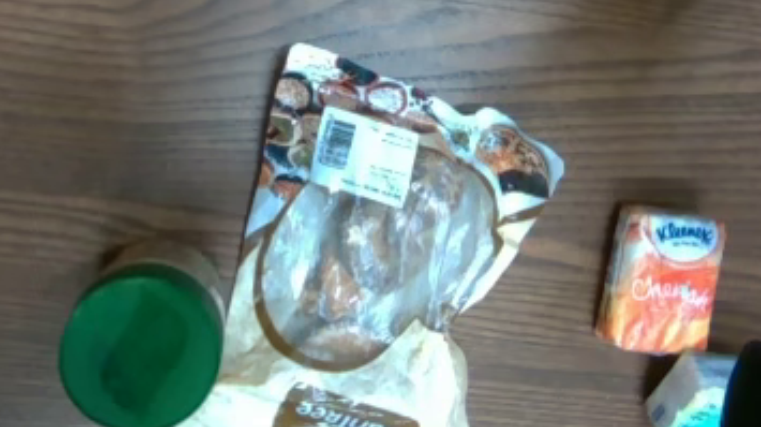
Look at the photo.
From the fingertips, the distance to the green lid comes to 20.1 cm.
